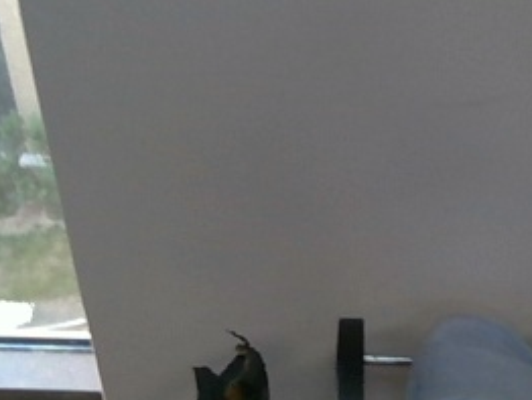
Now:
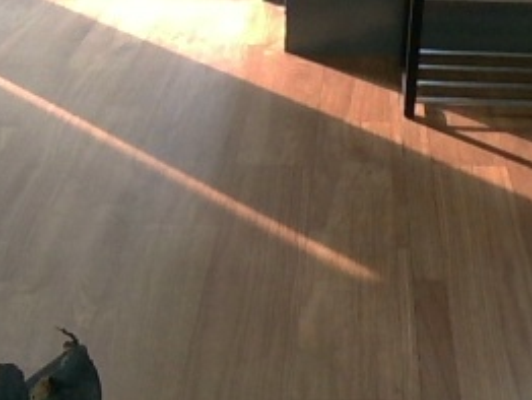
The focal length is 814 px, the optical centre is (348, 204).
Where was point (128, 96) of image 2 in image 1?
hidden
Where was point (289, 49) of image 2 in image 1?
hidden
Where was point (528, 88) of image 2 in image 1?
hidden
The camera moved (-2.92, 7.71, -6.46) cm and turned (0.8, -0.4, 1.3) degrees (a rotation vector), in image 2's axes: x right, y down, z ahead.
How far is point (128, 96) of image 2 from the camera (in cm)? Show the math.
In image 1: hidden, so can't triangulate
Depth ≈ 126.8 cm
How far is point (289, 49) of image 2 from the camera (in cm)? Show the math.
In image 1: hidden, so can't triangulate
Depth ≈ 141.4 cm
